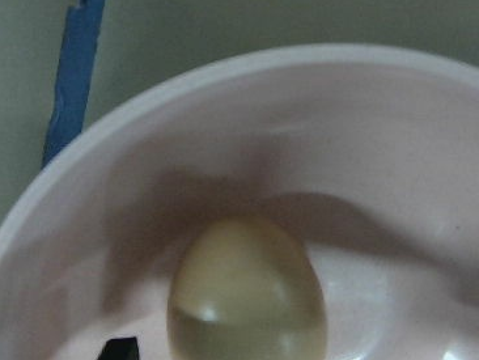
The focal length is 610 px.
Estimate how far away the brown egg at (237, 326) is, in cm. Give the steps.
True size: about 4.1 cm
Edge pixels: (168, 326), (326, 326)
Size in pixels = 326 - 168 = 158 px
Distance = focal length * true size / size in pixels = 610 * 4.1 / 158 = 15.8 cm
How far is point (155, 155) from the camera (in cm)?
13.9
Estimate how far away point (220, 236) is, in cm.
15.7
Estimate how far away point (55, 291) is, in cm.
13.8
